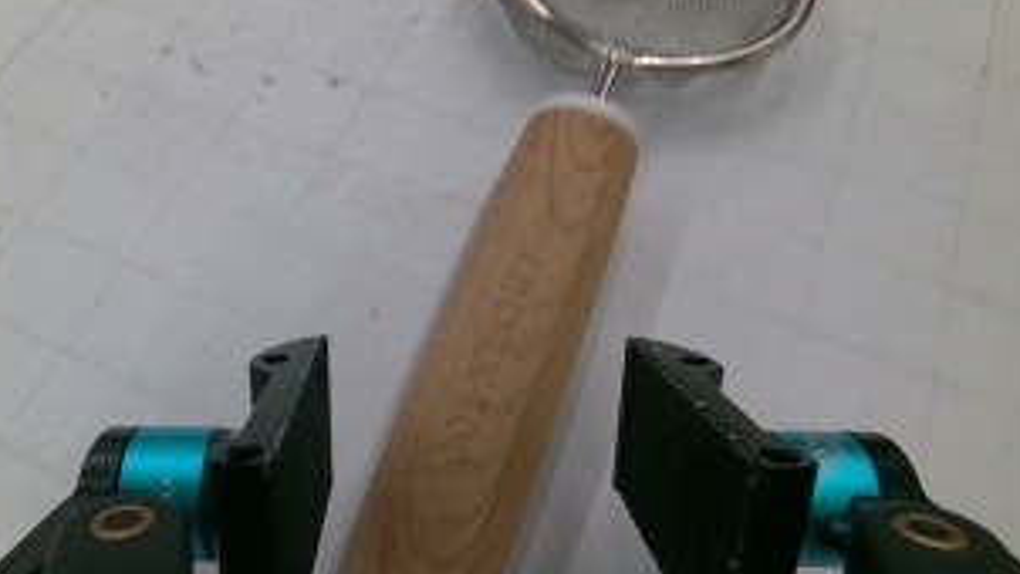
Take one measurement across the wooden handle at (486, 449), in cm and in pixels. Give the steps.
Physical size ≈ 2.2 cm
Edge pixels: (398, 416), (537, 469)
Apparent size = √((537 − 398)² + (469 − 416)²) = 149 px
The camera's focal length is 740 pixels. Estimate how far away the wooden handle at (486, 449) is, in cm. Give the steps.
Distance = focal length × physical size ÷ apparent size = 740 × 2.2 ÷ 149 = 10.9 cm
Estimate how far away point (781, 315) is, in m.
0.134
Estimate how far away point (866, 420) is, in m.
0.126
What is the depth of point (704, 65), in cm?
15.0
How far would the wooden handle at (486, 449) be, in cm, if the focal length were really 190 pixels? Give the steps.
Distance = focal length × physical size ÷ apparent size = 190 × 2.2 ÷ 149 = 2.8 cm
